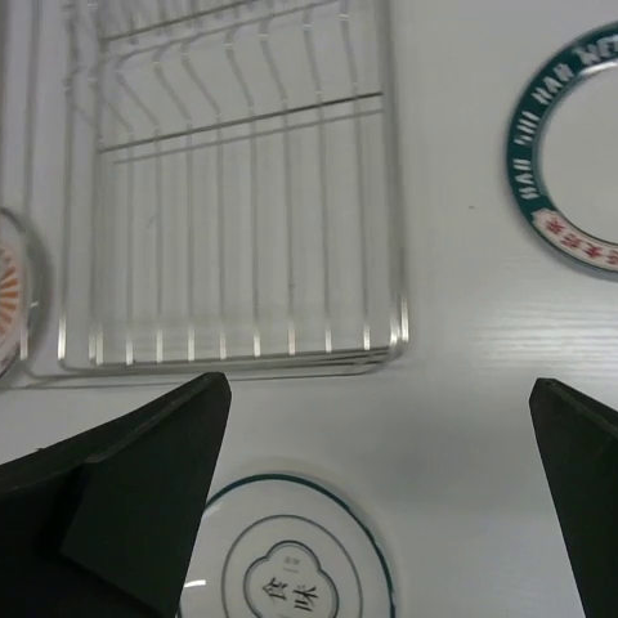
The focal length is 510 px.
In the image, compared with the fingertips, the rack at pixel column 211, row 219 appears higher.
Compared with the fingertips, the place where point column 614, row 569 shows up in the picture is lower.
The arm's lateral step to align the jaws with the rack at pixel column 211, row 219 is 14.4 cm left.
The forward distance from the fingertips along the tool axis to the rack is 26.7 cm.
